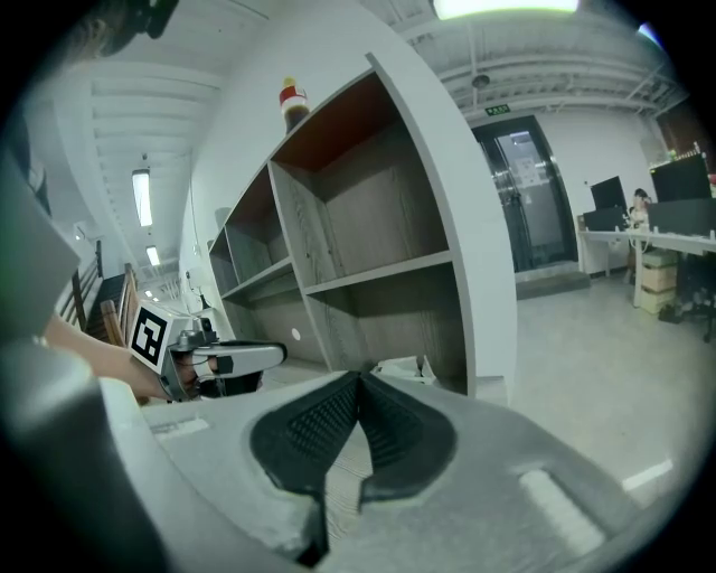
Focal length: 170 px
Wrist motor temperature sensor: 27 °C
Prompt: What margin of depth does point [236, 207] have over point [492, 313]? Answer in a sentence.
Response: Taking point [492, 313] as the reference, point [236, 207] is farther away by 12 centimetres.

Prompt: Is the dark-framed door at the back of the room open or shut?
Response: Shut

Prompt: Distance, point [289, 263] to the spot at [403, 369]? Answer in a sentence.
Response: Point [289, 263] and the spot at [403, 369] are 31 centimetres apart.

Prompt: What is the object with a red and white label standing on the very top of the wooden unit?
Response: It is a bottle.

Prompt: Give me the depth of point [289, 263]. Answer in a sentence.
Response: The distance from the camera to point [289, 263] is 31 centimetres.

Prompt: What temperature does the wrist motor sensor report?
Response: 27 °C

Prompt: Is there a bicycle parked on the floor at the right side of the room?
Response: No, there is no bicycle on the floor there.

